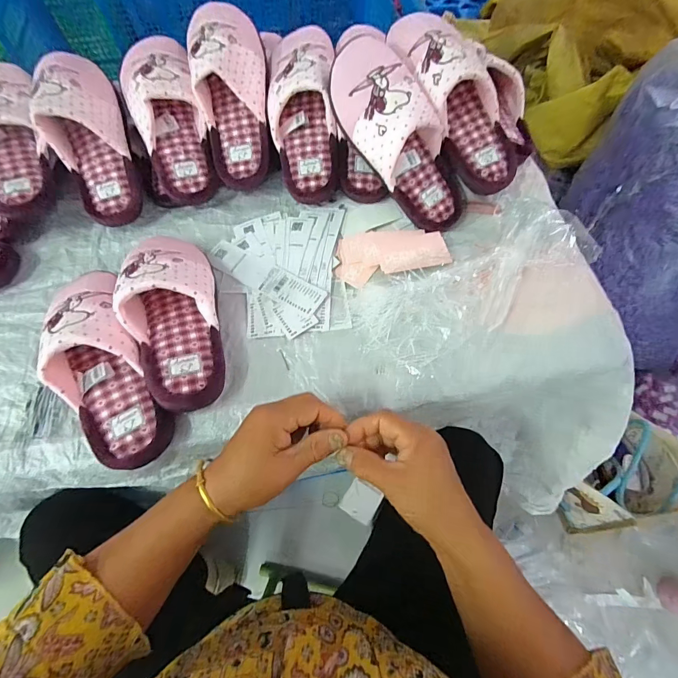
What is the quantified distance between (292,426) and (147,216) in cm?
44.5

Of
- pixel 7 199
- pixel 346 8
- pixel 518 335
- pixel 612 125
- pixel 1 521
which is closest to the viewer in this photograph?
pixel 518 335

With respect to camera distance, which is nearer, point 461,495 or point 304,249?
point 461,495

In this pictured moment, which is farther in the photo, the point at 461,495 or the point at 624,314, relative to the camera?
the point at 624,314

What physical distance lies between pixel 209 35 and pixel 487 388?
592 millimetres

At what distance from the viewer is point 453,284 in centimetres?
44.8

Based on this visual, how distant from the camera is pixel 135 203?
1.744ft

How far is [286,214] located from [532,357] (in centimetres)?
39.3

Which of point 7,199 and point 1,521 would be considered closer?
point 7,199

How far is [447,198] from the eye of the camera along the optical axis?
51.1 centimetres

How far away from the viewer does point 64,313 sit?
405 mm

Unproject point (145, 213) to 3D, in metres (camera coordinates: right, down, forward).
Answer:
(-0.299, -0.194, 0.559)

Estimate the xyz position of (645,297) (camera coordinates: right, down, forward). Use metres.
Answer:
(0.668, -0.091, 0.788)

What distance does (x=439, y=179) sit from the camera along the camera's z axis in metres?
0.509

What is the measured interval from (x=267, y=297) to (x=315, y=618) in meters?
0.354

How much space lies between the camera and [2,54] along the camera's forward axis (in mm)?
871

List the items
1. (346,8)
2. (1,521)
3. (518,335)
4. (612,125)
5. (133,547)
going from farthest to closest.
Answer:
(346,8) → (612,125) → (1,521) → (518,335) → (133,547)

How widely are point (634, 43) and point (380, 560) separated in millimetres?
1267

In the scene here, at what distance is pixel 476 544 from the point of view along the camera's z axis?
0.294m

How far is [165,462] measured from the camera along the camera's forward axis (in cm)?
43.1

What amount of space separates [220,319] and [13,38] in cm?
106.9

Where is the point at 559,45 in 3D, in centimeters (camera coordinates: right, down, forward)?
(53.4, -71.0, 87.1)

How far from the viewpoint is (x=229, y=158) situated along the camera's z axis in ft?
1.750
